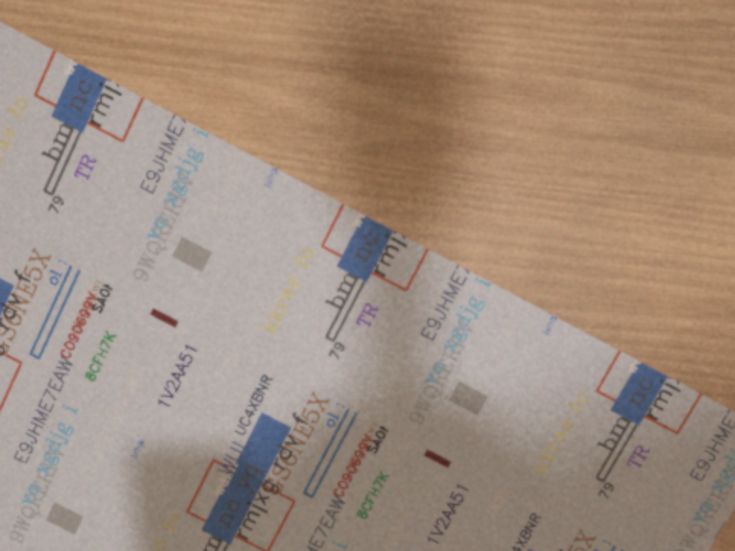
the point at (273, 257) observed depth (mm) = 180
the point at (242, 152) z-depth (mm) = 179
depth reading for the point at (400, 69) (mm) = 174
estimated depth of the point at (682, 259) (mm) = 171
